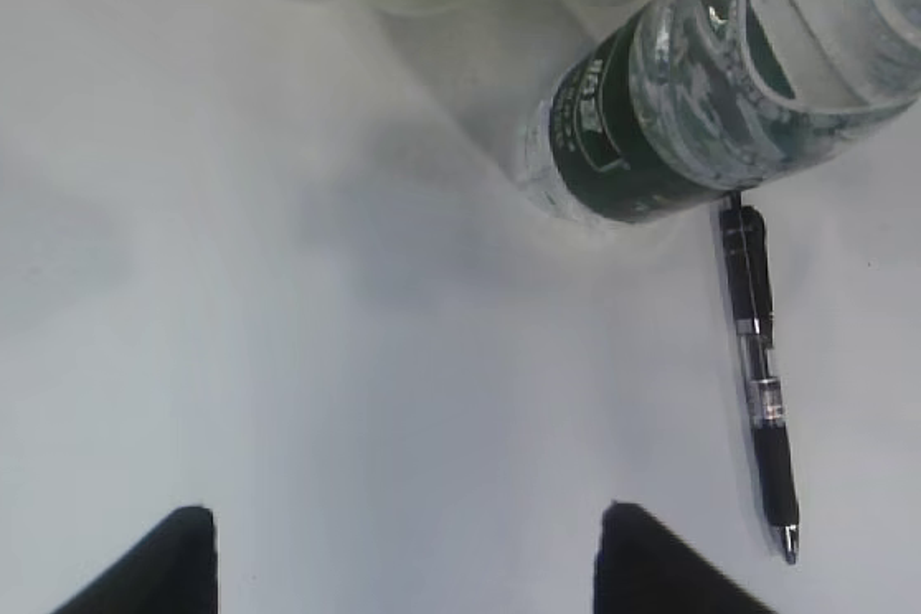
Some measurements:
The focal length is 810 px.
[request] To set a cup down right next to the bottle located at x=740, y=83, which side of the image should it go on, right or left?
[reply] right
[request] If x were measured leftward from the right edge, which of the bottle located at x=740, y=83 and the image centre would have the higher x, the object or the centre?
[reply] the centre
